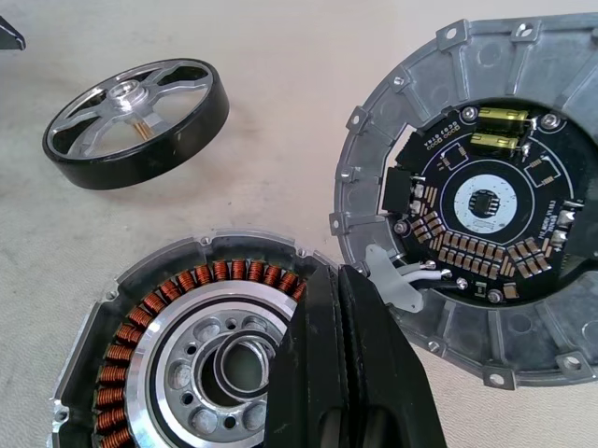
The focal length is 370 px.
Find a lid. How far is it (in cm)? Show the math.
Location: (486, 201)
Endpoints: (463, 21), (463, 368)
Size in the image = 368 - 21 = 347 px
Actual size ≈ 9.0 cm
Distance = focal length * actual size / size in the image = 370 * 9.0 / 347 = 9.6 cm
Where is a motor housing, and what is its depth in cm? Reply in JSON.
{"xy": [182, 349], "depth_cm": 11.3}
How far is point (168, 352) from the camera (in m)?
0.111
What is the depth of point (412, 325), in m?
0.108
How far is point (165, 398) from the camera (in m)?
0.104
